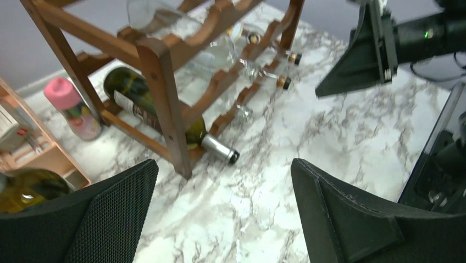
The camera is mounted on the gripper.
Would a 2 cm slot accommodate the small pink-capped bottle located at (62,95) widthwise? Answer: Nope
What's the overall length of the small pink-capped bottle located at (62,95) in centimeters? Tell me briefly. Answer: About 13 cm.
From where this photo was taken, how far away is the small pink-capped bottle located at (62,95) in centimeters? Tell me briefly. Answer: Looks like 36 cm.
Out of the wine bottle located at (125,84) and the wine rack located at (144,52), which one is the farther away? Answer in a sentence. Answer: The wine bottle is the more distant one.
